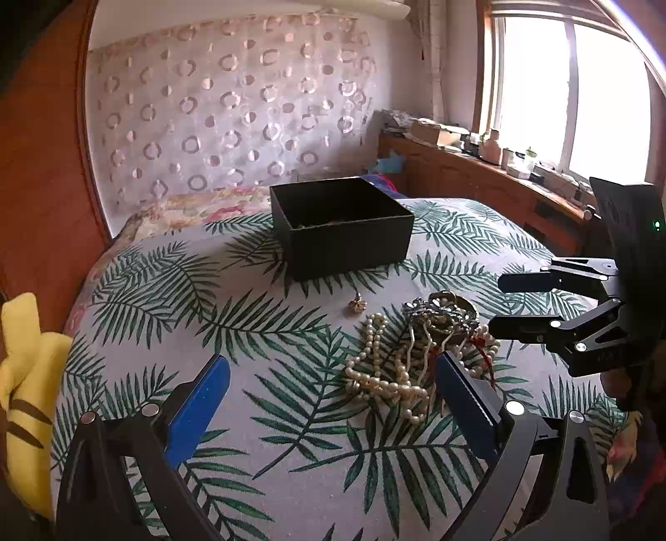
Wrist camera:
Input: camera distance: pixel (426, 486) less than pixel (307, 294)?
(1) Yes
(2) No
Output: (1)
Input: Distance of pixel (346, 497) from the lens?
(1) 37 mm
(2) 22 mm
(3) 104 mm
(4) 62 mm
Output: (3)
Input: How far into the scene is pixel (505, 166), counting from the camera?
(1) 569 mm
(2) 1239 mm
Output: (2)
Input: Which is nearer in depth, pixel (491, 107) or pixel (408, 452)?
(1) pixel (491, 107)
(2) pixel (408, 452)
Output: (2)
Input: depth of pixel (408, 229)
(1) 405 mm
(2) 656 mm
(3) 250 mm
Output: (3)
